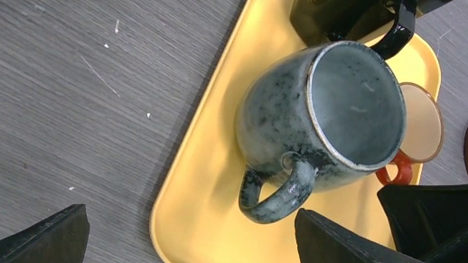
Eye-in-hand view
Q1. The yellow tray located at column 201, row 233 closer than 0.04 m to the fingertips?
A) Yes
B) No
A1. B

